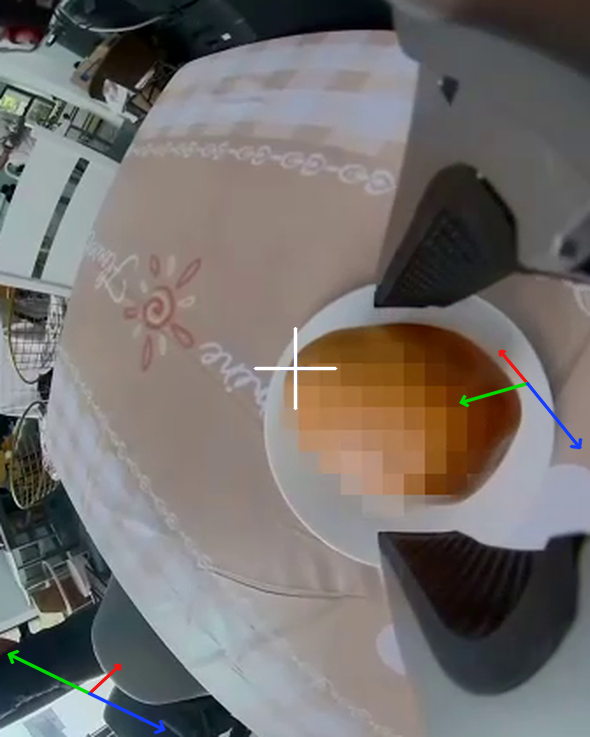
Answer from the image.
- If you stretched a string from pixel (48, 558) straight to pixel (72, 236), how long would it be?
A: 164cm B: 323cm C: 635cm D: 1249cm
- B
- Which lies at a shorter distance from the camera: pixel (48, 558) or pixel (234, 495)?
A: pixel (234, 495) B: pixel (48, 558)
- A
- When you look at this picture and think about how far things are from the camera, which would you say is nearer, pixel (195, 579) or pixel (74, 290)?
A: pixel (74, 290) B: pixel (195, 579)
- B
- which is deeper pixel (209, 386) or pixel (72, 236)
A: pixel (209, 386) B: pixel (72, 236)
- B
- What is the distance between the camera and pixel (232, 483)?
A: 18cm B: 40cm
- A
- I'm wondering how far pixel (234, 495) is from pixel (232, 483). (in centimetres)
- 1cm
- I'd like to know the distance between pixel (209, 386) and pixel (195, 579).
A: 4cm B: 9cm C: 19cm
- C
